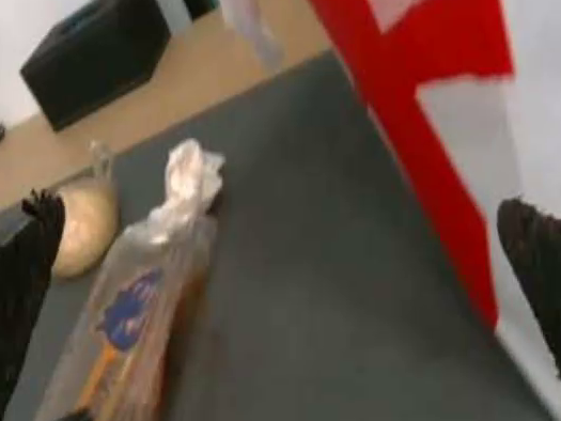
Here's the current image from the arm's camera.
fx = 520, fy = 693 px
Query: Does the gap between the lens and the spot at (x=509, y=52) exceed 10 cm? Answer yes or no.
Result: Yes
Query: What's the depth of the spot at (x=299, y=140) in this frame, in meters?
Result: 0.458 m, roughly.
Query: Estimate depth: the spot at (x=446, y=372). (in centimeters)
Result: Close to 27.3 cm.
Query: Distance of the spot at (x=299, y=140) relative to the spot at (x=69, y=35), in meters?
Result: My estimate is 0.466 m.
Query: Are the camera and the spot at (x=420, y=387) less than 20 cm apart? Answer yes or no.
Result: No
